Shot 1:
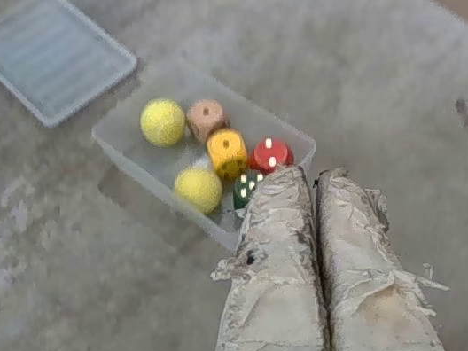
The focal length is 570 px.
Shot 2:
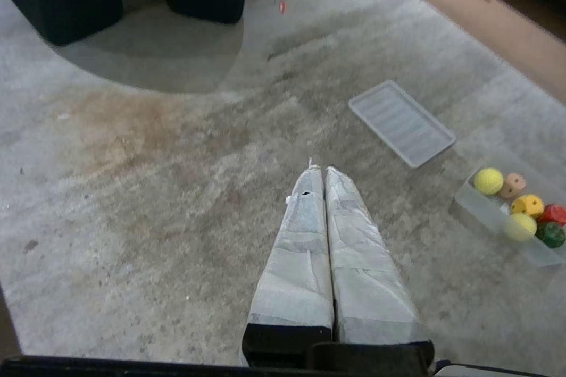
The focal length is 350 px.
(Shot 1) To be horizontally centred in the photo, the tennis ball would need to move right.
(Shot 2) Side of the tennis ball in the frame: right.
